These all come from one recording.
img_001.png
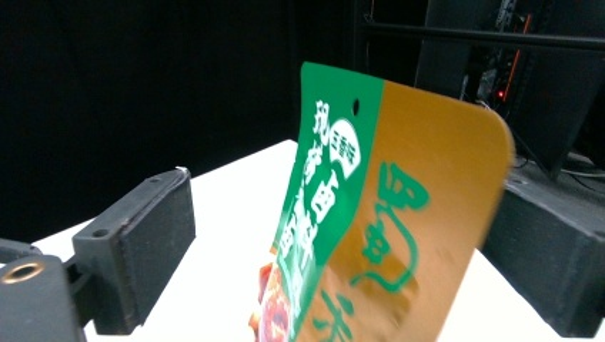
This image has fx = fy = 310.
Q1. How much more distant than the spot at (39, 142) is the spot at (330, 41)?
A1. 46.4 centimeters.

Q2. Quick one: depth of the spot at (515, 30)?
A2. 152.3 centimeters.

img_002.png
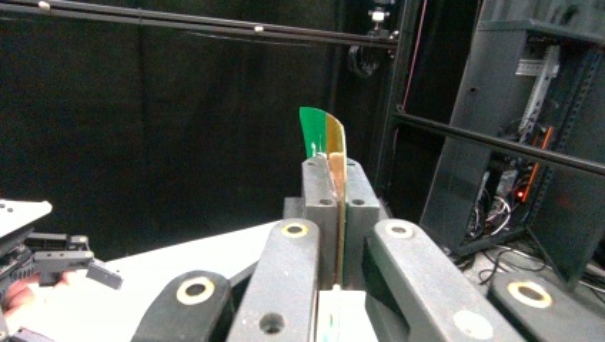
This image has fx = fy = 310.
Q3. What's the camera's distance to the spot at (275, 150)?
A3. 132.5 centimeters.

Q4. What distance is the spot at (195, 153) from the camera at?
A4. 116.0 centimeters.

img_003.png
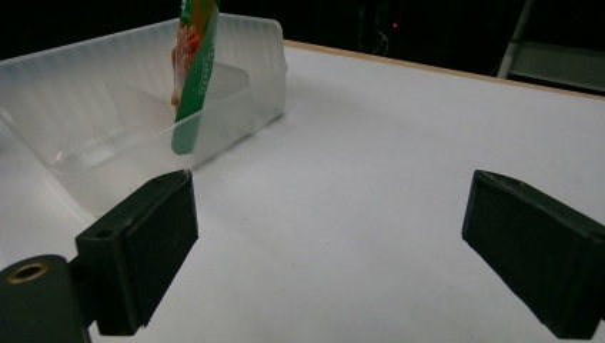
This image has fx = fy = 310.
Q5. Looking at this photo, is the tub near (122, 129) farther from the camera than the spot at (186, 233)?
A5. Yep.

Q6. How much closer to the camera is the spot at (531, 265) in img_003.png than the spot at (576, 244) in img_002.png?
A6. 126.2 centimeters.

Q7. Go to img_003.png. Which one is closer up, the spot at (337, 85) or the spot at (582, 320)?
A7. The spot at (582, 320).

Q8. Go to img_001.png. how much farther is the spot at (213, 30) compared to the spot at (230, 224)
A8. 67.0 centimeters.

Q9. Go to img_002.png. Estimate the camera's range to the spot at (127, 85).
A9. 97.6 centimeters.

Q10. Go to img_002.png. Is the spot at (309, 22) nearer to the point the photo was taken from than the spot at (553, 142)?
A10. Yep.

